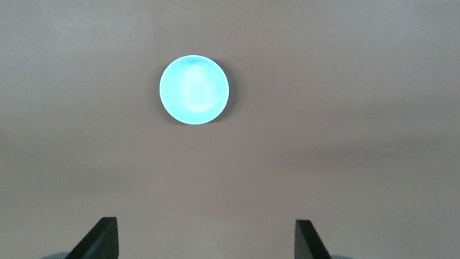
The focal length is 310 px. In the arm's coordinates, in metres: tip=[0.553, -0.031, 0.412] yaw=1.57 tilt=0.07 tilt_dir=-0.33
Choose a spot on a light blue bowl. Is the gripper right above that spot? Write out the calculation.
Light blue bowl: at (194, 85)
Where the gripper would land: (226, 106)
Gap right in the image ≈ -0.058 m
Gap up in the image ≈ 0.039 m
Image right, in the arm's axes = (cos(yaw), sin(yaw)) = (cos(1.57), sin(1.57)) = (0.001, 1.000)
Image up, in the arm's axes = (-sin(yaw), cos(yaw)) = (-1.000, 0.001)
Move = gap right × image right + gap up × image up = -0.058 × (0.001, 1.000) + 0.039 × (-1.000, 0.001) = (-0.039, -0.058) m
Target = tip + move = (0.553, -0.031) + (-0.039, -0.058) = (0.514, -0.089) m
Length of the move = √((-0.039)² + (-0.058)²) = 0.070 m
Lined up (within 0.02 m)? 0.070 ≥ 0.02, so no
